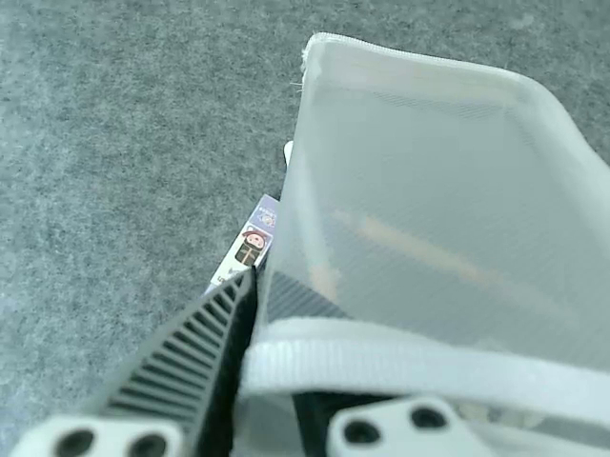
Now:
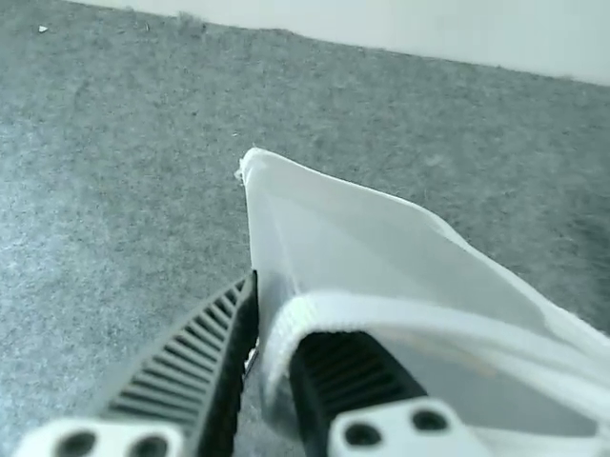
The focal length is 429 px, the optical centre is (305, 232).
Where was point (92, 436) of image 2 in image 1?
on the gripper
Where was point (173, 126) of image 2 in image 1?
out of view
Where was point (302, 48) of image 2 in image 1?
out of view
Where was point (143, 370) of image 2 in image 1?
on the gripper
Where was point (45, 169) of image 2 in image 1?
out of view
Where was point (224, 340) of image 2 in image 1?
on the gripper
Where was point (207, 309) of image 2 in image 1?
on the gripper
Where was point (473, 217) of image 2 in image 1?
[576, 98]
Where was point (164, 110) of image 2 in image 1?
out of view
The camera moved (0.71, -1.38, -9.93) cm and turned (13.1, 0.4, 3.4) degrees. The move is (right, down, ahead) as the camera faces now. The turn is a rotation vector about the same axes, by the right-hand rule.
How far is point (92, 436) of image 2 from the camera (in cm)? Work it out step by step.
In image 1: it moves with the camera, so can't triangulate
Estimated depth ≈ 7.0 cm
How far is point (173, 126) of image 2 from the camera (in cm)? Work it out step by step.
In image 1: out of view, so can't triangulate
Estimated depth ≈ 37.4 cm
